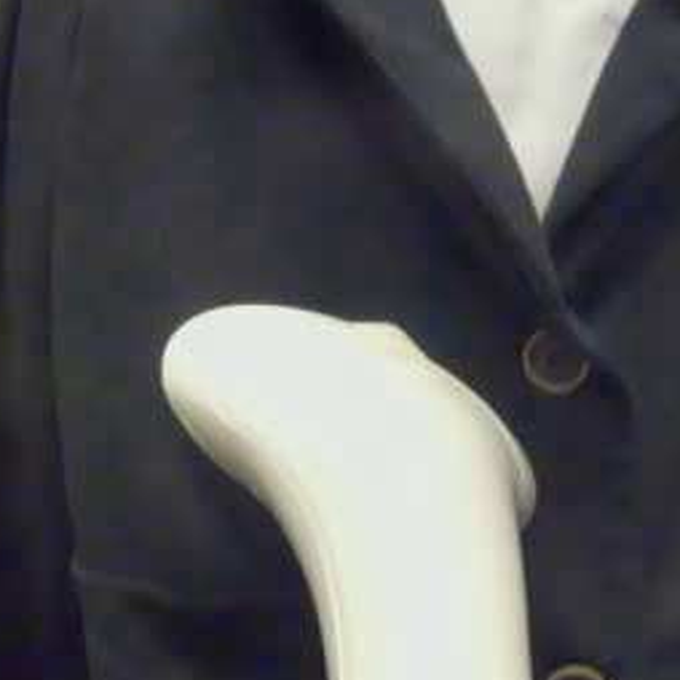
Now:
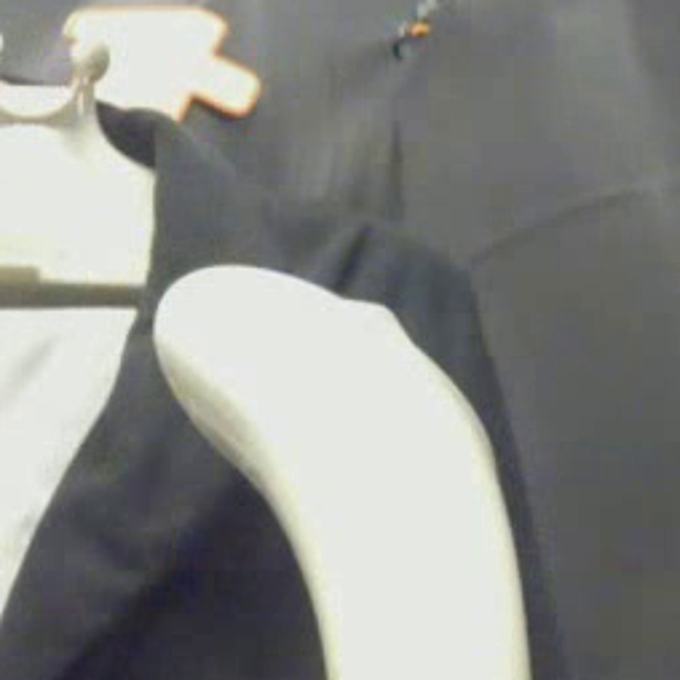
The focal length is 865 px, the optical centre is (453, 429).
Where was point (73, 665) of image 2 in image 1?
[671, 131]
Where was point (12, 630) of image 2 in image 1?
[616, 95]
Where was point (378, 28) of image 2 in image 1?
out of view
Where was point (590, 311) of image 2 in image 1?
out of view
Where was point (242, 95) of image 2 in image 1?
out of view
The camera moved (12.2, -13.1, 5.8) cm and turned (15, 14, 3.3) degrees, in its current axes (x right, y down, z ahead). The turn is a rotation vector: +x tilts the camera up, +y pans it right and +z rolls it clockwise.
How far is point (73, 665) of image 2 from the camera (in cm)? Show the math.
In image 1: (671, 131)
Lens distortion: too large to triangulate
Depth ≈ 25.1 cm
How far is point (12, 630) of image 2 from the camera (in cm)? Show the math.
In image 1: (616, 95)
Lens distortion: too large to triangulate
Depth ≈ 24.5 cm
